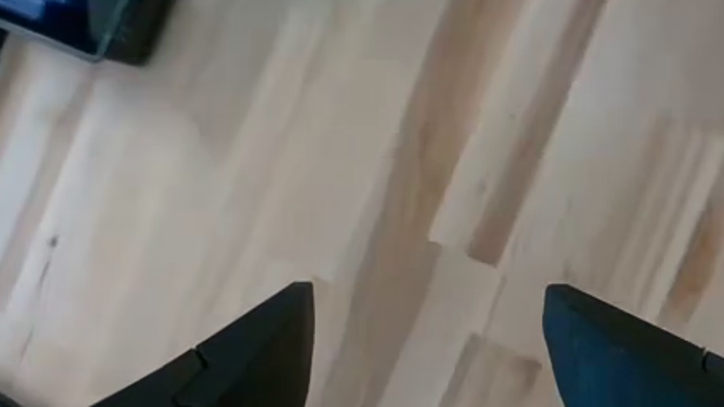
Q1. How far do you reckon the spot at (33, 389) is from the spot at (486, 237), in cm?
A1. 33.4 cm.

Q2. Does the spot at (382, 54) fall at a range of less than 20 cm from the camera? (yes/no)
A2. No.

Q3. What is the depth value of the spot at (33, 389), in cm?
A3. 37.3 cm.

